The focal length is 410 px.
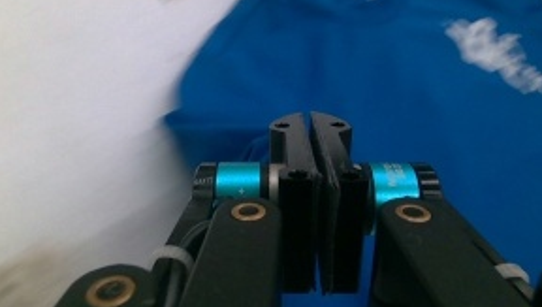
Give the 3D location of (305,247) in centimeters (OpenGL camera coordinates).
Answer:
(0.8, -2.1, -9.0)

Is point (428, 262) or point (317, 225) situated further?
point (317, 225)

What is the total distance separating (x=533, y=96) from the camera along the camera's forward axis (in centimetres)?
30.0

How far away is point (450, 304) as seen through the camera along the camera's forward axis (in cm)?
5.4

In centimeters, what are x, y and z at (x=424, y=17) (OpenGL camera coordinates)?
(11.4, 10.1, -30.1)

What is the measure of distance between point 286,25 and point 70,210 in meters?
0.155

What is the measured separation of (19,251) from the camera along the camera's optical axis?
0.437 ft

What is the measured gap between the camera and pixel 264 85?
0.673 ft

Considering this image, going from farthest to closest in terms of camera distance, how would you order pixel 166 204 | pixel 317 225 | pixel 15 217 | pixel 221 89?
pixel 221 89 > pixel 166 204 > pixel 15 217 > pixel 317 225

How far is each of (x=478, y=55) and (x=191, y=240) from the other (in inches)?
11.61

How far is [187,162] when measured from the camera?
6.77 inches

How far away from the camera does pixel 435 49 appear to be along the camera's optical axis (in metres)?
0.285

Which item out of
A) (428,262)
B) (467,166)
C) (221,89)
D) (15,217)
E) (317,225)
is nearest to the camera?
(428,262)

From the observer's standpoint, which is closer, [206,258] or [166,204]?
[206,258]

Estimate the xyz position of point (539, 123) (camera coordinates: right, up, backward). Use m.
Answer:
(0.189, 0.021, -0.285)

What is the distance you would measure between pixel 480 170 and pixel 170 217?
18.1 cm

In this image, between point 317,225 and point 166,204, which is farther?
point 166,204

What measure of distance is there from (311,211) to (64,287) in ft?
0.306

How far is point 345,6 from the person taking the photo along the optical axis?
26.5cm

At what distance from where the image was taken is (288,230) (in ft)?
0.291

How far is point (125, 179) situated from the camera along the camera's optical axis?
6.23 inches

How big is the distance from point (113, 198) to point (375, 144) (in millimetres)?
133

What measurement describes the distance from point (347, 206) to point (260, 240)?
25 millimetres
